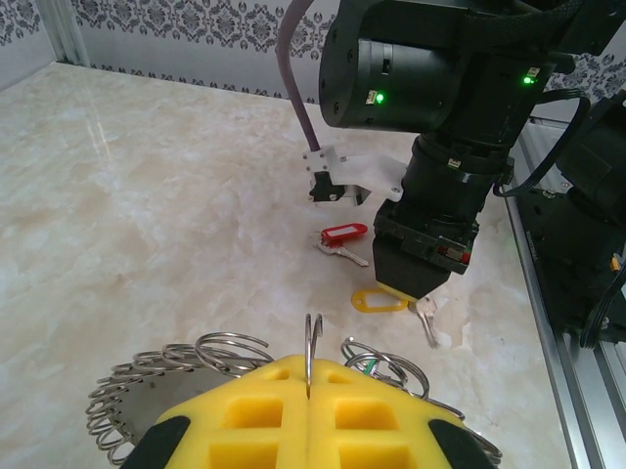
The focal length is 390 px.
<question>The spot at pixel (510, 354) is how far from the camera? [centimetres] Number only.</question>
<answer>30.6</answer>
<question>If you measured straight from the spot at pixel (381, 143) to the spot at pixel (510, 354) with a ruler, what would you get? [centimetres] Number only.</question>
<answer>31.6</answer>
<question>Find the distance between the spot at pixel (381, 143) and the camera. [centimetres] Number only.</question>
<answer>52.3</answer>
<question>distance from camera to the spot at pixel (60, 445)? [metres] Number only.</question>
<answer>0.238</answer>
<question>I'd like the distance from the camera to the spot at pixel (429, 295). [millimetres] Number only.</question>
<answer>341</answer>
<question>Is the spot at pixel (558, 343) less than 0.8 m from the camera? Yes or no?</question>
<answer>yes</answer>
